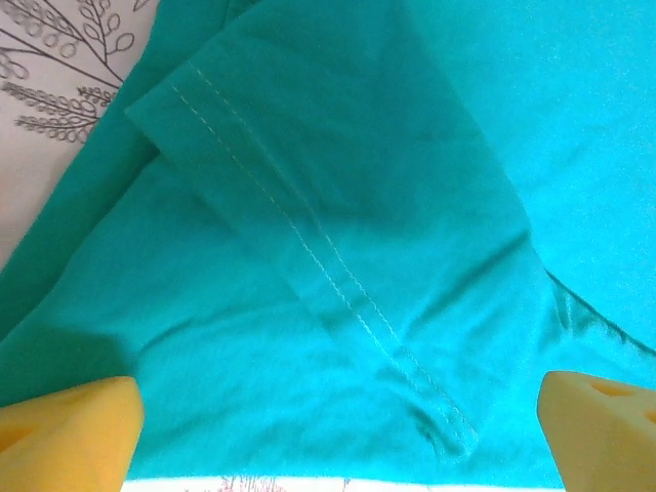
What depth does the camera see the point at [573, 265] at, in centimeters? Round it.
Close to 20 cm.
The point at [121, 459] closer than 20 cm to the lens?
Yes.
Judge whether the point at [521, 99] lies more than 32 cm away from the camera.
No.
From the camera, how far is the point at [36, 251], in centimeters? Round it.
Roughly 9 cm from the viewpoint.
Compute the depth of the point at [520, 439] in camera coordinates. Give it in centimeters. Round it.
It's about 20 cm away.
